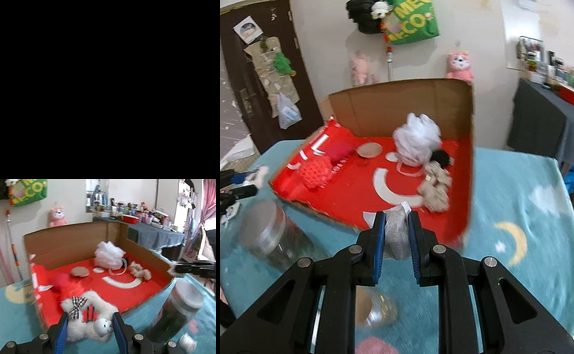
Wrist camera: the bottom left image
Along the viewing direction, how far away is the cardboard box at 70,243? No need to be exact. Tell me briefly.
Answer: 356 mm or so.
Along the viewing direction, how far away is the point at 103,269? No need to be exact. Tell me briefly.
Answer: 382 mm or so.
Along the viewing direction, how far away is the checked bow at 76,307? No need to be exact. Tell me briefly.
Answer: 108 mm or so.
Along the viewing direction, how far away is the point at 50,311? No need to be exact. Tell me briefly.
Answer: 195 mm or so.
